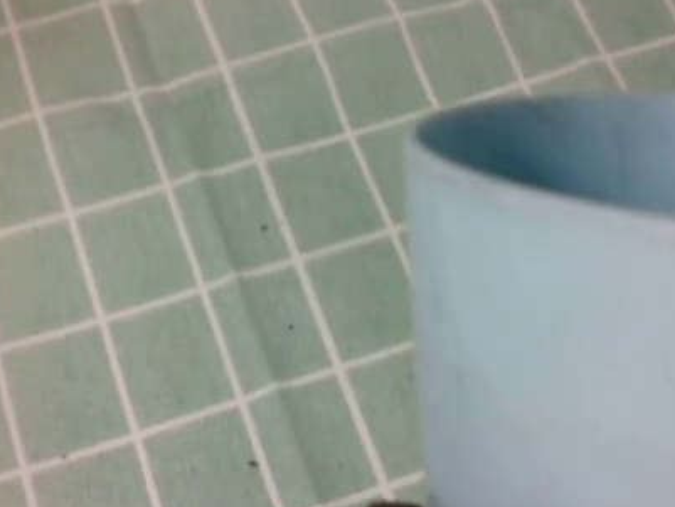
<question>I'd like the distance from the camera to the point at 111,405.</question>
<answer>around 0.347 metres</answer>
<question>What's the additional depth of the point at 280,80 compared with the point at 300,366?</question>
<answer>around 0.054 metres</answer>
<question>Tell me the distance from the viewpoint to the point at 379,386.</question>
<answer>around 0.352 metres</answer>
<question>What's the camera's distance to the point at 160,344?</question>
<answer>around 0.357 metres</answer>
